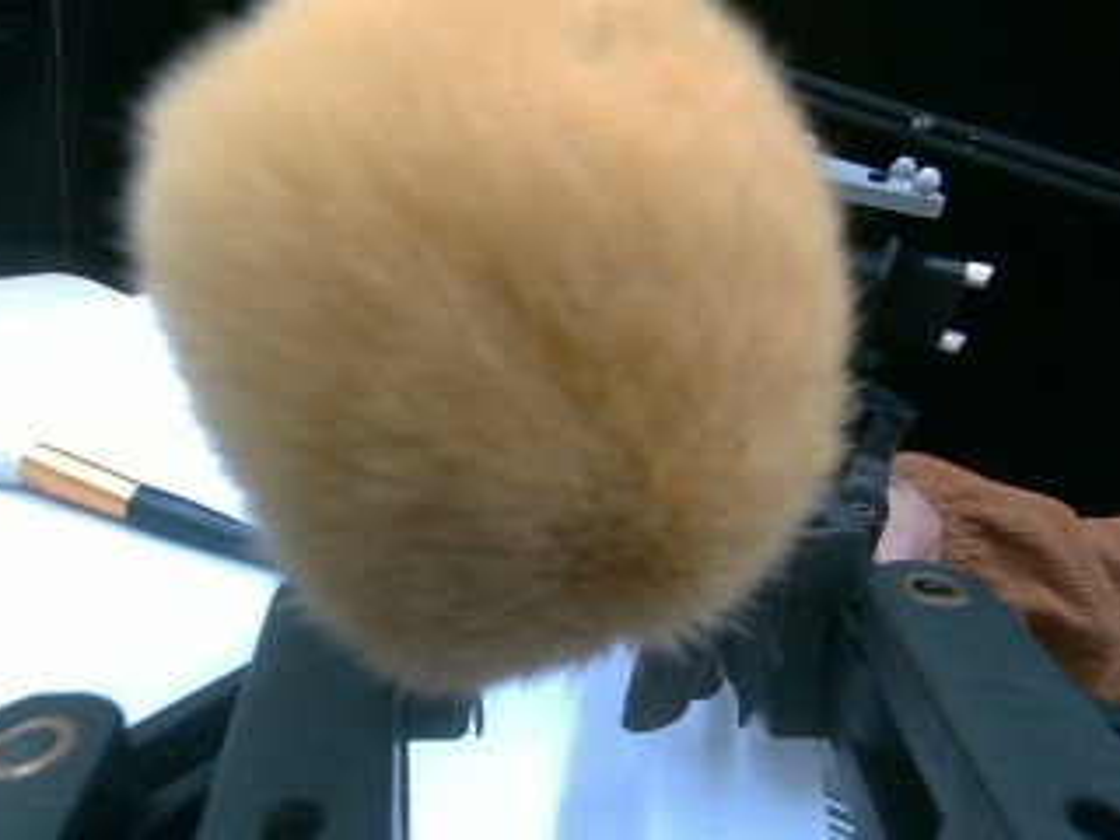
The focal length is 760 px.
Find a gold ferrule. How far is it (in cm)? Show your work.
Location: (78, 481)
Edges: (22, 460), (126, 502)
Size in the image = √((126 − 22)² + (502 − 460)²) = 112 px
Physical size ≈ 4.5 cm
Distance = focal length × physical size / size in the image = 760 × 4.5 / 112 = 30.5 cm
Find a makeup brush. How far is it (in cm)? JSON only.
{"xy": [1, 456], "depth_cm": 30.4}
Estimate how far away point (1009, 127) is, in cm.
103.3
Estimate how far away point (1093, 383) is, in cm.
108.4
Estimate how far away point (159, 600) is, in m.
0.283
